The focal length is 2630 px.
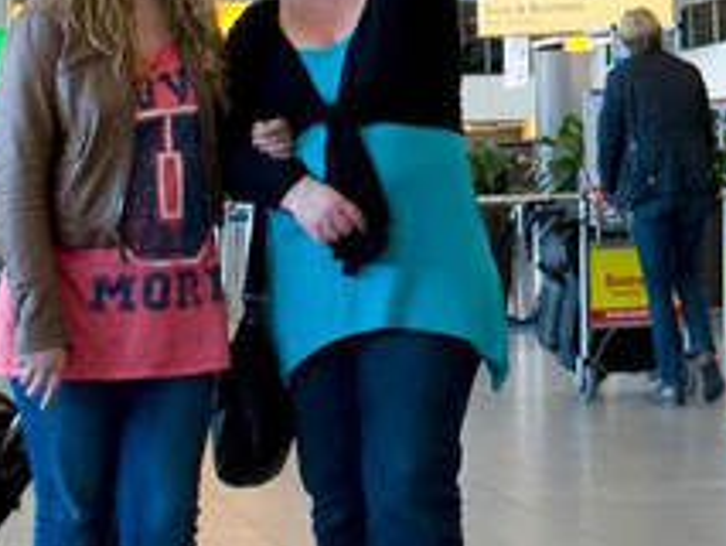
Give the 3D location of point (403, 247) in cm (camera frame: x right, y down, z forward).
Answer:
(5, -3, 322)

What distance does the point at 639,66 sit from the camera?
8.78 meters

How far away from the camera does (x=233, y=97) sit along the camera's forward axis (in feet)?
10.9

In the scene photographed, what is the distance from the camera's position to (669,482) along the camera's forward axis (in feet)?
23.0

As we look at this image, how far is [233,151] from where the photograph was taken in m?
3.30

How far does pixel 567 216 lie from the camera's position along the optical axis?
11.6 meters

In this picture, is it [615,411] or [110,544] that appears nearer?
[110,544]

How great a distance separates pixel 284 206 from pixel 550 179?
40.9ft

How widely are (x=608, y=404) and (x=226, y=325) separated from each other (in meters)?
6.93

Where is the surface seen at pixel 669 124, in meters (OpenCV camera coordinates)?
(1.01, -0.49, 8.67)

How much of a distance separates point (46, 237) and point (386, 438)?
461mm

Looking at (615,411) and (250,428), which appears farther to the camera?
(615,411)

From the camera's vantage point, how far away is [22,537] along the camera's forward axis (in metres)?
6.34

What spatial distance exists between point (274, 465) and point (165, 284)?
1.03 feet

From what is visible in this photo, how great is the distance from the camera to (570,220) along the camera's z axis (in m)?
11.1

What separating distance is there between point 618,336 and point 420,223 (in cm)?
749

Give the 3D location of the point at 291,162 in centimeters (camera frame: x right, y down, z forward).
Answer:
(-8, -13, 324)

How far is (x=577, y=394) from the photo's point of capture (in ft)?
35.0

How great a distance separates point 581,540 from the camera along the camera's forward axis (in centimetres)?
580

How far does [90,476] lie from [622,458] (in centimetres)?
461
